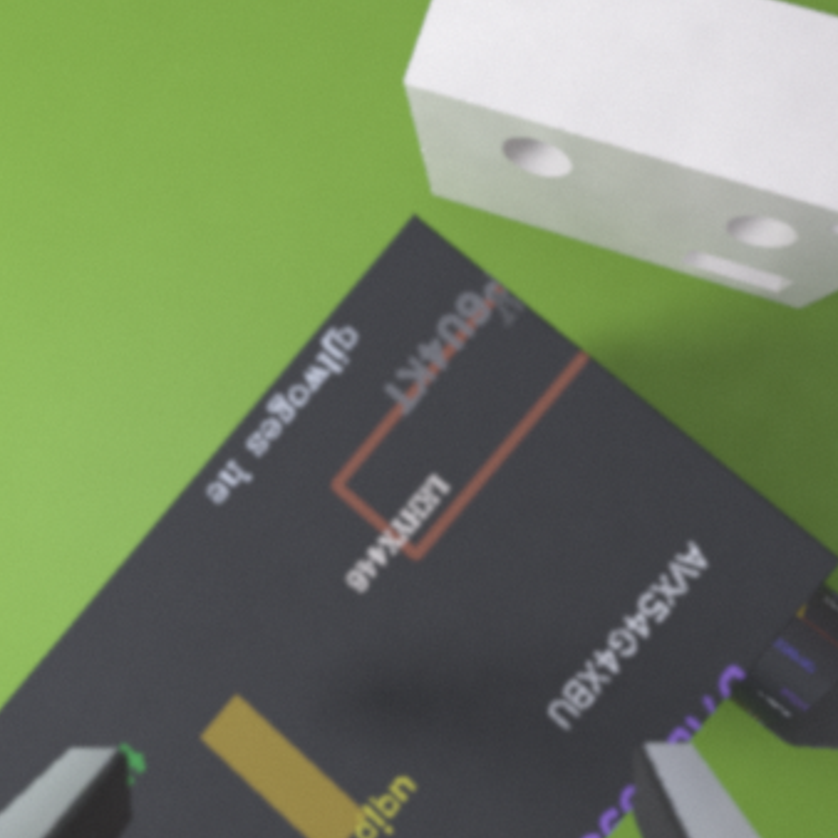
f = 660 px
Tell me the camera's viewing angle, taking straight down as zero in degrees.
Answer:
8 deg
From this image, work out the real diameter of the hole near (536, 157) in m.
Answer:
0.030 metres
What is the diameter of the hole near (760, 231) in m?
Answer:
0.028 metres
